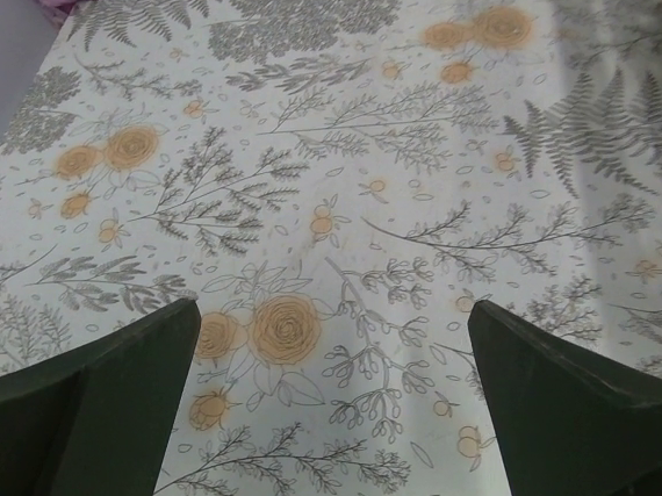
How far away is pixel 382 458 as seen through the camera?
0.206m

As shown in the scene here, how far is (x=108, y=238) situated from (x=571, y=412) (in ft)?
0.916

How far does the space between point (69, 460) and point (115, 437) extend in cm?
1.6

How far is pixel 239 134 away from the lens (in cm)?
31.4

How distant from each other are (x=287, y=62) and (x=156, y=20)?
0.138 meters

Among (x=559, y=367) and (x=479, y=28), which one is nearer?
(x=559, y=367)

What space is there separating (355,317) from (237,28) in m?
0.265

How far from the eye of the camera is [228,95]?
0.333 metres

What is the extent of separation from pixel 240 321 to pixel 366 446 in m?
0.093

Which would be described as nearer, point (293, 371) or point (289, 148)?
point (293, 371)

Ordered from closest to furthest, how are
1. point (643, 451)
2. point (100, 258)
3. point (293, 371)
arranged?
1. point (643, 451)
2. point (293, 371)
3. point (100, 258)

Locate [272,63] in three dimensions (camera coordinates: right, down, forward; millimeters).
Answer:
(-44, -139, 342)

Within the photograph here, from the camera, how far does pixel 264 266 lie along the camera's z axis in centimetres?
26.2

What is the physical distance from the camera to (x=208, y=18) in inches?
14.97

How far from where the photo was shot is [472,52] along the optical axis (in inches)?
12.47

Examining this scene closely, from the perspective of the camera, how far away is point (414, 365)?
0.224 metres

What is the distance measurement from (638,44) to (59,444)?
37.8 cm

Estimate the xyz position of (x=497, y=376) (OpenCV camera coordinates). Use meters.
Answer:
(0.047, 0.036, 0.125)

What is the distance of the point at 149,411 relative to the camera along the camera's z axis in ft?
0.376

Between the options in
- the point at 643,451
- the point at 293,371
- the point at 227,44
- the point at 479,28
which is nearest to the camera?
the point at 643,451

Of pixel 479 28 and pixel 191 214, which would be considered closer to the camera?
pixel 191 214

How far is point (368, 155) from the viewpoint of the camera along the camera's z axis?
0.288 meters

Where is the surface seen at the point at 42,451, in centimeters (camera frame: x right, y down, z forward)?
(-4.7, 3.3, 7.4)
